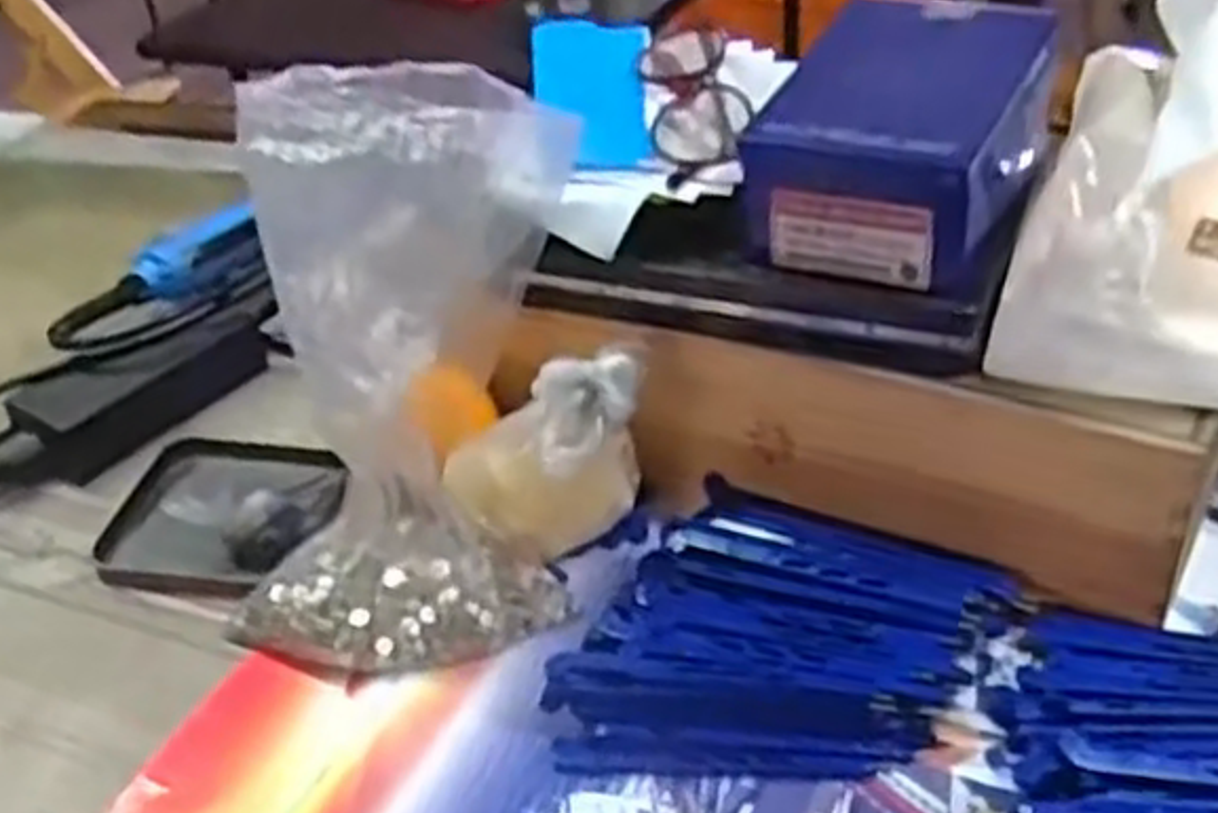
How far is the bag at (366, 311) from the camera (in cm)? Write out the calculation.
Edges: (406, 62), (402, 673)
Actual span ≈ 25.4 cm
Span in pixels = sqrt((406 - 402)^2 + (673 - 62)^2) = 611 px
Focal length ≈ 1320 px
Distance = focal length * actual span / span in pixels = 1320 * 25.4 / 611 = 54.9 cm
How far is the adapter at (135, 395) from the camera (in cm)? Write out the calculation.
Edges: (14, 426), (262, 334)
Actual span ≈ 14.0 cm
Span in pixels = sqrt((262 - 14)^2 + (426 - 334)^2) = 265 px
Distance = focal length * actual span / span in pixels = 1320 * 14.0 / 265 = 69.7 cm
